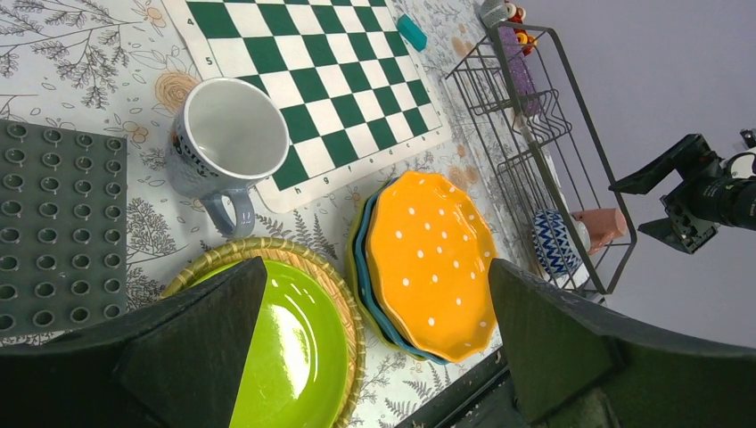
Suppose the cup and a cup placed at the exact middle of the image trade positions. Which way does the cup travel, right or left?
left
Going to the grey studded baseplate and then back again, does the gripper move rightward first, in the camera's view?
no
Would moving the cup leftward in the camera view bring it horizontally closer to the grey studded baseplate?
yes
